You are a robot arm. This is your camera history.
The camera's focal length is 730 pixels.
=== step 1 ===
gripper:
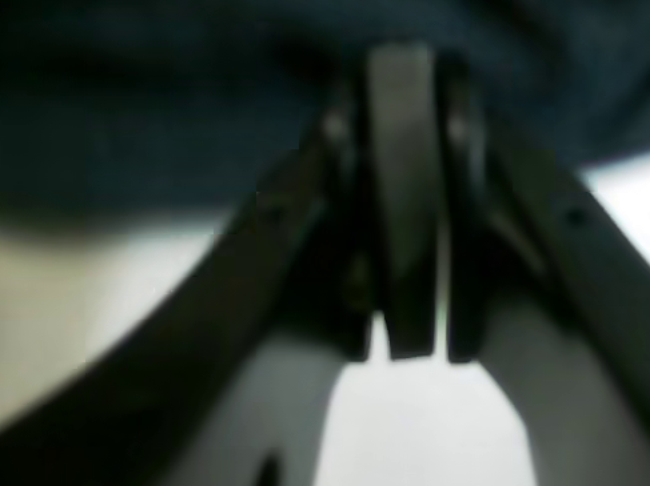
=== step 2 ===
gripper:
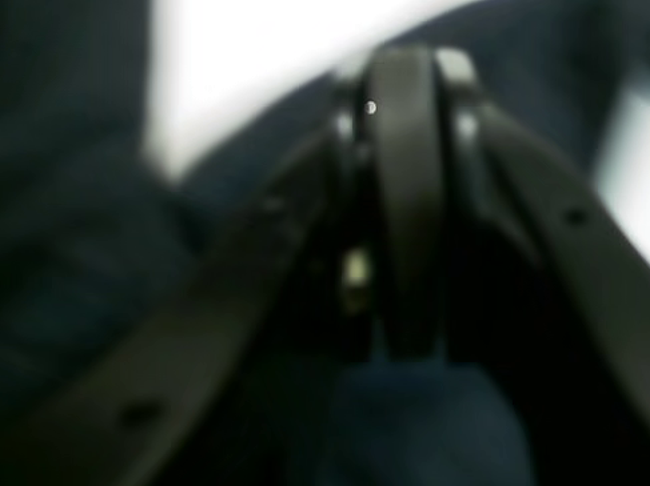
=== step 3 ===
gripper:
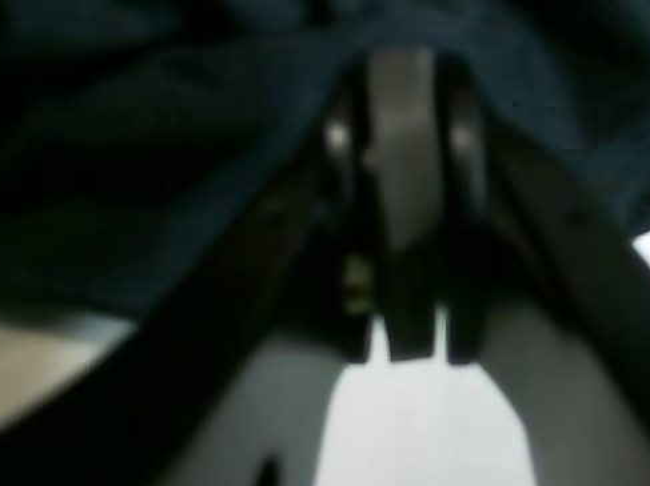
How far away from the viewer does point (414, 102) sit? about 9.1 cm
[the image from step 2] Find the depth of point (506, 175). about 8.8 cm
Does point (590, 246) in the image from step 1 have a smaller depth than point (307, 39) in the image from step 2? yes
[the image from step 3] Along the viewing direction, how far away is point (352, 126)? about 9.4 cm
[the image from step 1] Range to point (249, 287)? about 7.3 cm
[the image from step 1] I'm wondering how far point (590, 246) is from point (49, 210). about 13.1 cm
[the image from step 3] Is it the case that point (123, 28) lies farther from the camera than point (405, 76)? yes
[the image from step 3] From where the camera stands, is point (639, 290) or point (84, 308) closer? point (639, 290)
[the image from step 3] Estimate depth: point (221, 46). about 14.3 cm
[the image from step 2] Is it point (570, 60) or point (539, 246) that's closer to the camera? point (539, 246)
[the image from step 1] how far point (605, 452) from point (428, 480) about 11.8 cm
